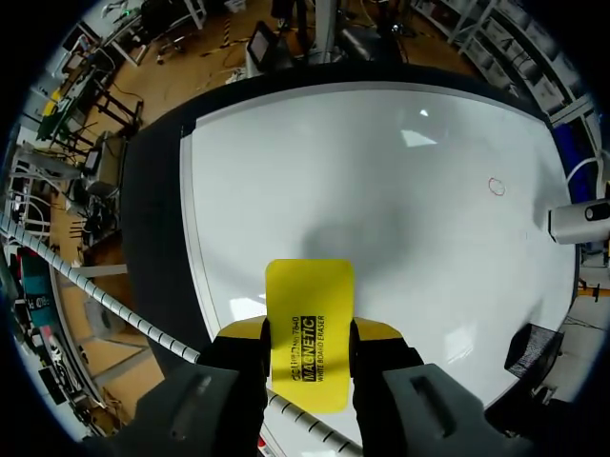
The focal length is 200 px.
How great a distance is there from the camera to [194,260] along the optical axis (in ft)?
0.592

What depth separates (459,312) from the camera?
16.9 centimetres

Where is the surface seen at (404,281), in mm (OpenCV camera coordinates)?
(91, 47, 174)

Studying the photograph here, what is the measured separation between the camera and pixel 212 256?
18.0 centimetres

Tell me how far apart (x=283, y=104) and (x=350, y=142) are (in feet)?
0.286

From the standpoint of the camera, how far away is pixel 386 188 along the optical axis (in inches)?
7.10

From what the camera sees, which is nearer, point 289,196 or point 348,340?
point 348,340

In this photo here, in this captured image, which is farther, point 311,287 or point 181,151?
point 181,151

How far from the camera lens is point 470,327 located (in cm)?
16.7

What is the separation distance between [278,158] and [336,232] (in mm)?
91

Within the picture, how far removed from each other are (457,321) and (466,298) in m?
0.029

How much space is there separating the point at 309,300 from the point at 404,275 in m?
0.121

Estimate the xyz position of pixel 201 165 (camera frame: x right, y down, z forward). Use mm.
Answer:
(-117, -73, 187)

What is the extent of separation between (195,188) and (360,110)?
0.196 metres

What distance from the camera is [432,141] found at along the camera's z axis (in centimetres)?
18.2

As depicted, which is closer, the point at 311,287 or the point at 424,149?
the point at 311,287

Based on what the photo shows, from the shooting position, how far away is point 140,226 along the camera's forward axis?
19.0 centimetres

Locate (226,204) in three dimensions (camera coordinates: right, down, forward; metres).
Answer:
(-0.081, -0.028, 0.183)

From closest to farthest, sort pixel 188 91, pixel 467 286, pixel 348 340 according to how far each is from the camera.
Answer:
1. pixel 348 340
2. pixel 467 286
3. pixel 188 91

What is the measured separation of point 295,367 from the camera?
0.296 ft

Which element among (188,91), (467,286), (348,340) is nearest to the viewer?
(348,340)

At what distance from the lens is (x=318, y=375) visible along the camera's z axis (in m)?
0.089

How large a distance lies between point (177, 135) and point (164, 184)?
0.066m
